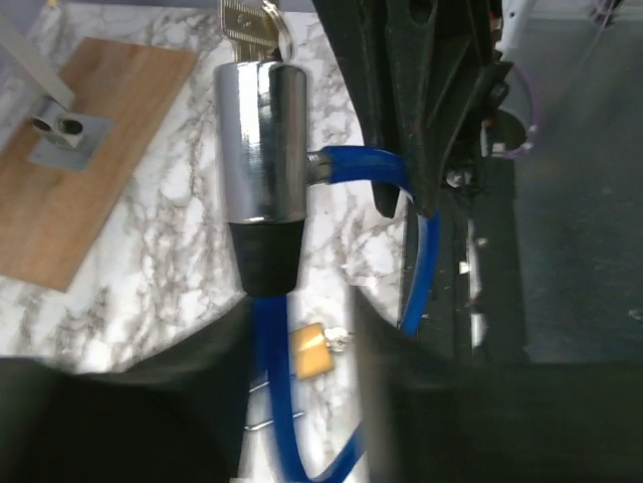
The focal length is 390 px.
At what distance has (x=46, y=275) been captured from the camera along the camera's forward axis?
0.514 m

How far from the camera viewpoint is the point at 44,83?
525 mm

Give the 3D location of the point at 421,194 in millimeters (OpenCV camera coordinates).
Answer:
(41, -22, 166)

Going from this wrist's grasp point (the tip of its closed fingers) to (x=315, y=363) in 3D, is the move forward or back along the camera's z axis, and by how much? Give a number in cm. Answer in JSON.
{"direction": "forward", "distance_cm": 29.2}

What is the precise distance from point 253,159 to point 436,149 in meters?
0.104

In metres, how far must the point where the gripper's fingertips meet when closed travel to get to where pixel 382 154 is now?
0.060

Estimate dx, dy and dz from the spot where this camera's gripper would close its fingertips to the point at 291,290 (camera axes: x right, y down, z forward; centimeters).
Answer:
(-0.3, -0.6, -3.4)

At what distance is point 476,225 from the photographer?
0.519 metres

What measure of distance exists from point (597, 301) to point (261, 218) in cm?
50.9

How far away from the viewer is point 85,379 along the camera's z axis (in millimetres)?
33

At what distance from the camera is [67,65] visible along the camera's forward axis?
67.6cm

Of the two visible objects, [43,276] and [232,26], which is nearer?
[232,26]

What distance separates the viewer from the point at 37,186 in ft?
1.869

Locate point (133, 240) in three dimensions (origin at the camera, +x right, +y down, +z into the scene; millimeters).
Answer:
(-263, -7, 538)

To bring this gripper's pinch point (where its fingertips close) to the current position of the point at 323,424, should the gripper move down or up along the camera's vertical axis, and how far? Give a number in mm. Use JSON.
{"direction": "down", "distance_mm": 176}

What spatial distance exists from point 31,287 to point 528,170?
2.287 feet

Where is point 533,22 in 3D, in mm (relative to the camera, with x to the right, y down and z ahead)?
(365, -389, 677)

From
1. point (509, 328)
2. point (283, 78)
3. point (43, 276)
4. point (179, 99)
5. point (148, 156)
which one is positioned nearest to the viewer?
point (283, 78)

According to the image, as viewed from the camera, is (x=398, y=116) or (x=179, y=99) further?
(x=179, y=99)

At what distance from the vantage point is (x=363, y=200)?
1.788 ft

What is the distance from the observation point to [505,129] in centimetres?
58.4

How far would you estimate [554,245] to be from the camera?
19.78 inches

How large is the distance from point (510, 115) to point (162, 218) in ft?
1.764

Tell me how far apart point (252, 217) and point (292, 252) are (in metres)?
0.015

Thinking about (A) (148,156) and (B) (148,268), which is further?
(A) (148,156)

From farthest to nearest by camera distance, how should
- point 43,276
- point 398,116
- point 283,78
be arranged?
1. point 43,276
2. point 398,116
3. point 283,78

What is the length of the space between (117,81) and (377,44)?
2.148ft
